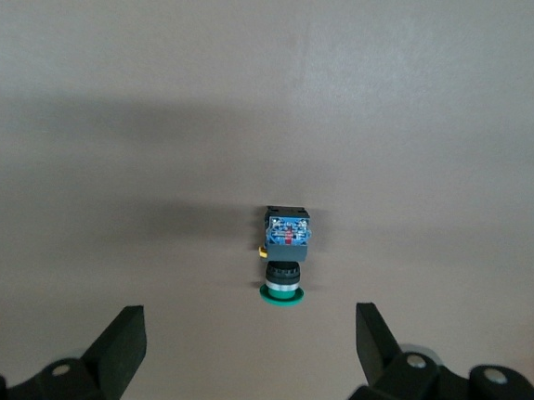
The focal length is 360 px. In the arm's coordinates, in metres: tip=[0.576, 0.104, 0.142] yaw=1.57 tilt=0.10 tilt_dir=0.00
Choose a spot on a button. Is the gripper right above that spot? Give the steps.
Button: pixel (284, 243)
Spot straight below the gripper: (260, 212)
Error right in the picture ≈ 0.020 m
Error up in the picture ≈ -0.017 m
Picture right, in the arm's axes = (cos(yaw), sin(yaw)) = (cos(1.57), sin(1.57)) = (0.001, 1.000)
Picture up, in the arm's axes = (-sin(yaw), cos(yaw)) = (-1.000, 0.001)
Move = error right × picture right + error up × picture up = 0.020 × (0.001, 1.000) + (-0.017) × (-1.000, 0.001) = (0.017, 0.020) m
New position = tip + move = (0.576, 0.104) + (0.017, 0.020) = (0.593, 0.124) m
Distance to move = √(0.017² + 0.020²) = 0.026 m
Lined up (within 0.02 m)? 0.026 ≥ 0.02, so no
